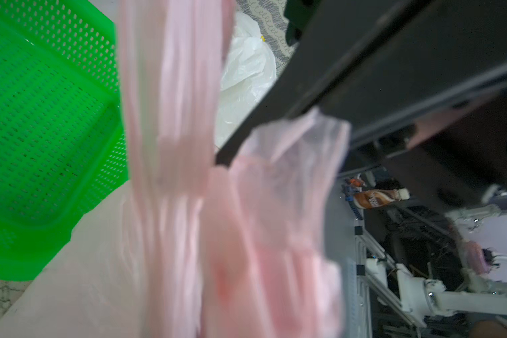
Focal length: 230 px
Input: Tell me which way, left or right, the TCP should go for the green basket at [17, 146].
Output: I'm going with left.
Input: What's the remaining forward stroke to the green basket? Use inches.
Output: 6.8 in from the fingertips.
